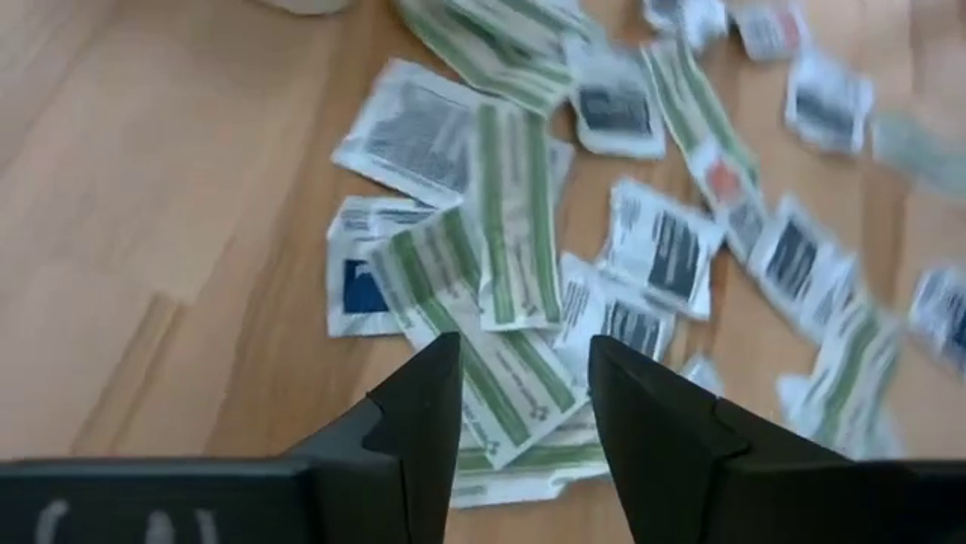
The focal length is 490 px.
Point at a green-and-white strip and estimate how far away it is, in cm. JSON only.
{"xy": [532, 80], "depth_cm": 20.3}
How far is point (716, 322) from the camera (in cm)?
20.4
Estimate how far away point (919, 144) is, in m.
0.281
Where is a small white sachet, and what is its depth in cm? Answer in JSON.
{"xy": [830, 98], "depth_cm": 26.3}
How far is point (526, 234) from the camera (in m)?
0.184
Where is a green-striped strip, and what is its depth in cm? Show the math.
Pixel: (491, 157)
Opposite edges: (489, 104), (501, 322)
Size in the image = √((501 - 489)² + (322 - 104)²) = 218 px
Actual size ≈ 8.6 cm
Depth = focal length × actual size / size in the image = 490 × 8.6 / 218 = 19.3 cm
